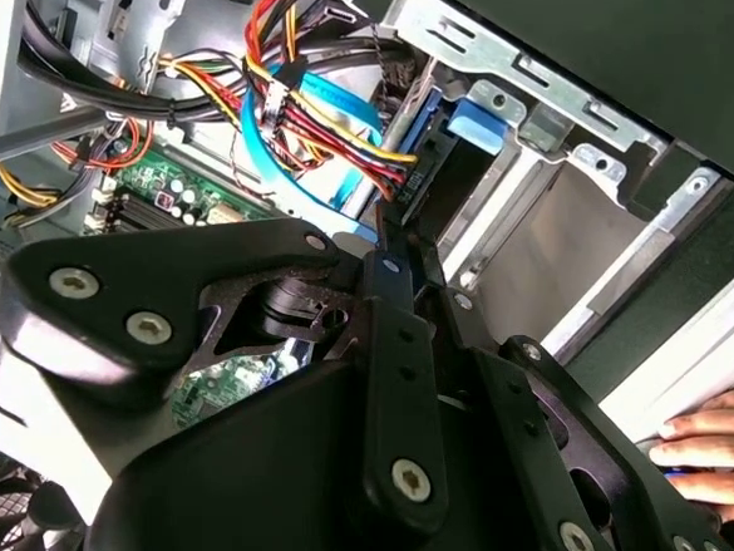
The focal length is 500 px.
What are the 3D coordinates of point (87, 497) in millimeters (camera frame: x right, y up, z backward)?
(-38, -30, -67)

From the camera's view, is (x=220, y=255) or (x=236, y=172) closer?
(x=220, y=255)

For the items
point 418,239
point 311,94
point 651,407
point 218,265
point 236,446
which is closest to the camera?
point 236,446

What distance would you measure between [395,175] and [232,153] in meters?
0.183

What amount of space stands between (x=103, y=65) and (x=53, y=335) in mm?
230

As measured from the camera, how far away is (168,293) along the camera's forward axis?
77mm

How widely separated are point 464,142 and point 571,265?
96mm

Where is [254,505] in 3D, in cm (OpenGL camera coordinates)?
(-1.4, -2.8, -6.1)

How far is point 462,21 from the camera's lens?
0.404 ft

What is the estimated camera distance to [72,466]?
0.068 metres

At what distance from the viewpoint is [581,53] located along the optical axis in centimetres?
12.0

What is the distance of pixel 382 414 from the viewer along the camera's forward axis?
74mm

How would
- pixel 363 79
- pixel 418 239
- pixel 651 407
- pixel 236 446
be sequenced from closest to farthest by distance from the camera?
1. pixel 236 446
2. pixel 418 239
3. pixel 363 79
4. pixel 651 407

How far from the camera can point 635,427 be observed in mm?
383

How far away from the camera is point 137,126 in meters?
0.294

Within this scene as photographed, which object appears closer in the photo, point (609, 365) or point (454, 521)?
point (454, 521)

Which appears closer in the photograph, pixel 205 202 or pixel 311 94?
pixel 311 94

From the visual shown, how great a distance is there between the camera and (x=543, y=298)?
0.753ft

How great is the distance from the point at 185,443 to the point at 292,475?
0.58 inches

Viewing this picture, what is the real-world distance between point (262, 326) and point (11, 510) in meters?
0.321

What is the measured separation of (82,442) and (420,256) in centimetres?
9.7

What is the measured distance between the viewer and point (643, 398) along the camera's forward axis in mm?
371

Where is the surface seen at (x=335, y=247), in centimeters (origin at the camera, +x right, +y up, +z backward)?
(-0.7, 0.7, -11.7)
